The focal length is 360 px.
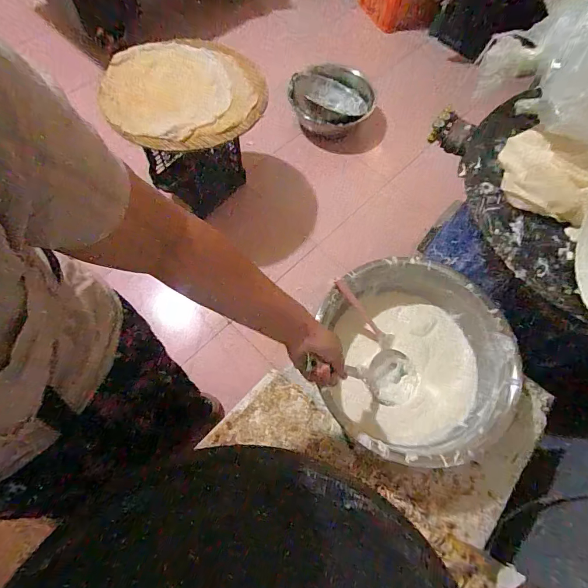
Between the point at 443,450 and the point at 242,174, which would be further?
the point at 242,174

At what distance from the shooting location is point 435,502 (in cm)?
69.9

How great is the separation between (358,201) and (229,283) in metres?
1.459

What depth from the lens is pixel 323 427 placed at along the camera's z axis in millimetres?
730

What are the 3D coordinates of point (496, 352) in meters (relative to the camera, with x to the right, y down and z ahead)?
(0.409, 0.117, 0.737)

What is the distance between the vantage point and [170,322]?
4.600 feet

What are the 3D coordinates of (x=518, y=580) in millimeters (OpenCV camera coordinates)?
(445, 568, 724)

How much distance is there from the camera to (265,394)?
2.478ft

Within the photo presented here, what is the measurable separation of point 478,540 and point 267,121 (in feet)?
5.810

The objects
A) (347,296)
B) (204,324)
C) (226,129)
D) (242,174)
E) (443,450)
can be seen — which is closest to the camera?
(443,450)

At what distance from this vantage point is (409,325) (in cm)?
80.6

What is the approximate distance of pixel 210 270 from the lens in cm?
45.9

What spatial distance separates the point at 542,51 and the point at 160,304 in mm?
1321

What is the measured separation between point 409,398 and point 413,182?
1235 mm

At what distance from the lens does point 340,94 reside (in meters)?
1.901

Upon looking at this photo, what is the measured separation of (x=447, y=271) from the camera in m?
0.762

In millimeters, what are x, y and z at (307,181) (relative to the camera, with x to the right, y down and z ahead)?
(69, -565, 1836)

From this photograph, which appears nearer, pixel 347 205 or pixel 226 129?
pixel 226 129

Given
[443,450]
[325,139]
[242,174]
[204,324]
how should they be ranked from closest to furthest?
[443,450] < [204,324] < [242,174] < [325,139]

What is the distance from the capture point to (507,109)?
2.662ft

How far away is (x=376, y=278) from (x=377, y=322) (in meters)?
0.095

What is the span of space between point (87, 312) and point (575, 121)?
0.919m
